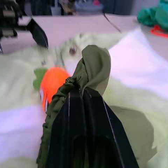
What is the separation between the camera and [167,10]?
1.570ft

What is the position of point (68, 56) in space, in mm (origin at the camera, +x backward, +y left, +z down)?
(-284, 32, -57)

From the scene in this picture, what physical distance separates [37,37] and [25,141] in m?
0.210

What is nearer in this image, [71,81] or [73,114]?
[73,114]

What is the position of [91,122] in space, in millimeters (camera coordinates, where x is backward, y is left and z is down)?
(-64, -3, 17)

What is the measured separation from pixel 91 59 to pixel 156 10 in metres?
0.515

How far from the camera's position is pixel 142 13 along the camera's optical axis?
566 millimetres

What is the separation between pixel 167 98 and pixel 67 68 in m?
0.166

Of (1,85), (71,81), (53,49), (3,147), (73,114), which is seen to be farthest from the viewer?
(53,49)

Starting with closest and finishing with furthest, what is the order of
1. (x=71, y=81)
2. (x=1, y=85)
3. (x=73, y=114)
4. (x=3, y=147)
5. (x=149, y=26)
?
1. (x=73, y=114)
2. (x=71, y=81)
3. (x=3, y=147)
4. (x=1, y=85)
5. (x=149, y=26)

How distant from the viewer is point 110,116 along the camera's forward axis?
0.223 ft

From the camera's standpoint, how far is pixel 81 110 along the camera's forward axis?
6.8 centimetres

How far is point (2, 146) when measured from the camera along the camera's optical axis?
0.146 m

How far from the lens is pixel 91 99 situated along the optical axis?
0.076 metres

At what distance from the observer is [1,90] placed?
0.211m

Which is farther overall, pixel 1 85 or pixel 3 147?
pixel 1 85

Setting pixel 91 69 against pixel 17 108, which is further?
pixel 17 108

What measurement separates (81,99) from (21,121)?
13.2 centimetres

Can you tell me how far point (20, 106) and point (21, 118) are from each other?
2.2 centimetres

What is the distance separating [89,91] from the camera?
3.67 inches

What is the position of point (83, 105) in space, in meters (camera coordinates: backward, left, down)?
(-0.073, 0.000, 0.011)

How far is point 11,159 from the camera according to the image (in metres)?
0.142

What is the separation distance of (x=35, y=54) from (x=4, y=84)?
3.71 inches
